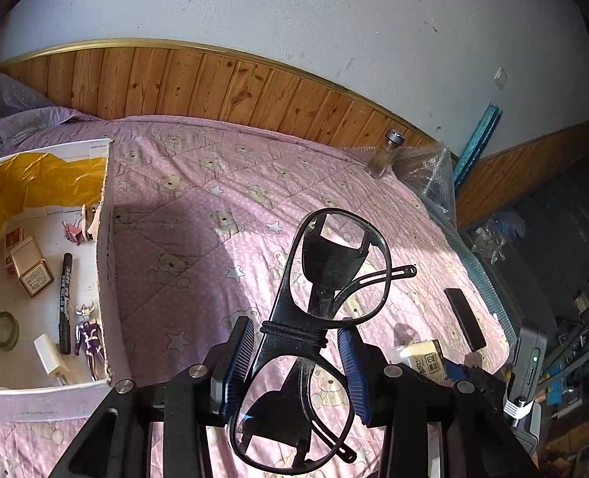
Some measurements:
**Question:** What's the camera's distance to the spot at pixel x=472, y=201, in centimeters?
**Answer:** About 130 cm from the camera.

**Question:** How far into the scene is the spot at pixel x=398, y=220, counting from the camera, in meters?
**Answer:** Maybe 0.68 m.

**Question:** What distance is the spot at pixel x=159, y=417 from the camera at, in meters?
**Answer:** Looks like 0.06 m.

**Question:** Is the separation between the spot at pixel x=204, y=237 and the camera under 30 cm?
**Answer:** no

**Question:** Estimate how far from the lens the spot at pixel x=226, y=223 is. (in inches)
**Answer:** Around 16 in.

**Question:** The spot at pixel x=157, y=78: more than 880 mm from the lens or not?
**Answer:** no

